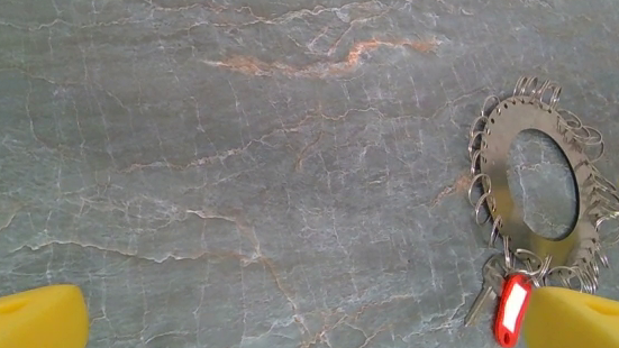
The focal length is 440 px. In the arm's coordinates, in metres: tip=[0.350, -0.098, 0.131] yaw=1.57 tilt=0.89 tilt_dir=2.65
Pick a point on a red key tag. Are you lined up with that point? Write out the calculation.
Red key tag: at (518, 289)
Going straight down, the gripper lands at: (170, 296)
Error right in the image ≈ 0.227 m
Error up in the image ≈ 0.000 m
Image right, in the arm's axes = (cos(yaw), sin(yaw)) = (cos(1.57), sin(1.57)) = (0.001, 1.000)
Image up, in the arm's axes = (-sin(yaw), cos(yaw)) = (-1.000, 0.001)
Move = error right × image right + error up × image up = 0.227 × (0.001, 1.000) + 0.000 × (-1.000, 0.001) = (0.000, 0.227) m
New position = tip + move = (0.350, -0.098) + (0.000, 0.227) = (0.350, 0.129) m
Distance to move = √(0.000² + 0.227²) = 0.227 m
Lined up (within 0.02 m)? 0.227 ≥ 0.02, so no
